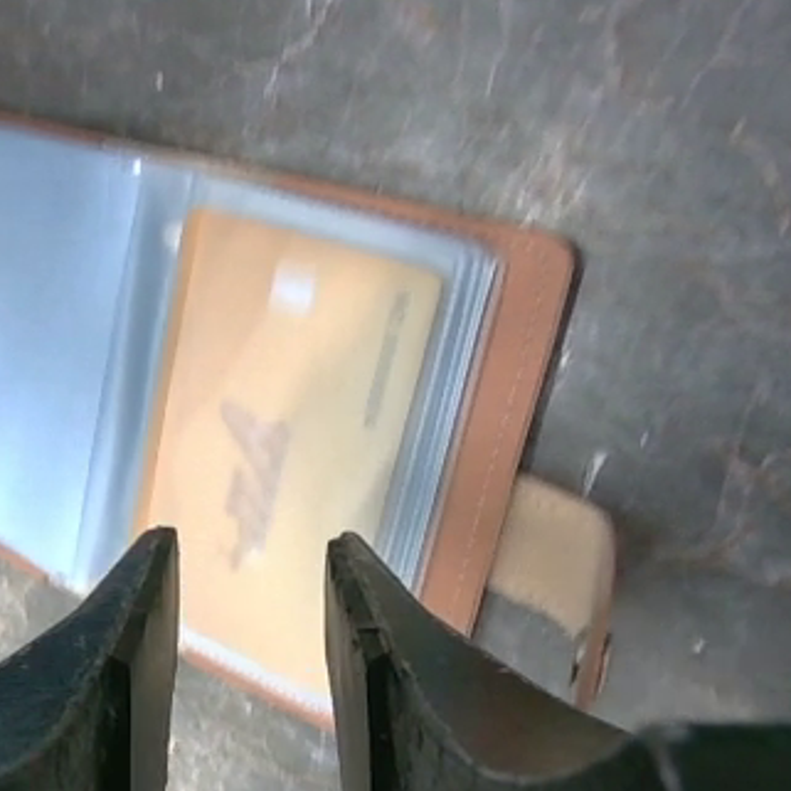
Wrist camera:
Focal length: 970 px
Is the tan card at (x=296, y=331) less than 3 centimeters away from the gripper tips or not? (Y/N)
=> N
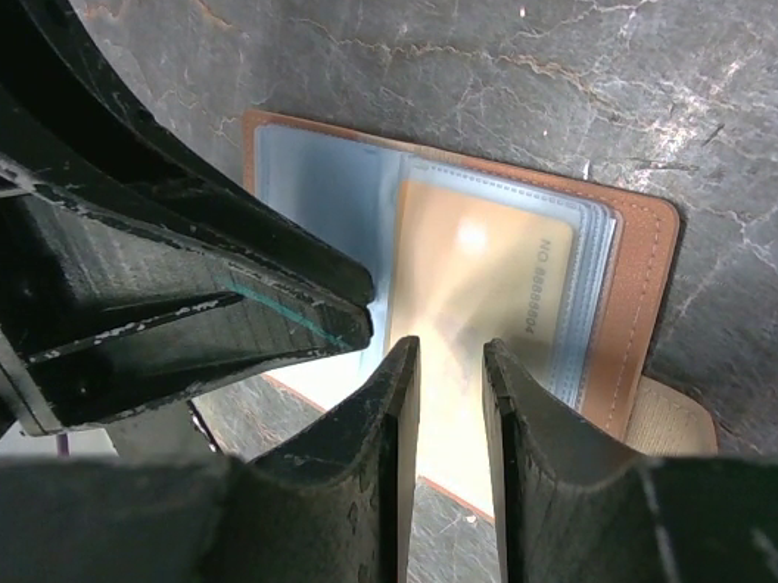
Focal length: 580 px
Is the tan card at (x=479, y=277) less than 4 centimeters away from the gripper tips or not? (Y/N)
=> Y
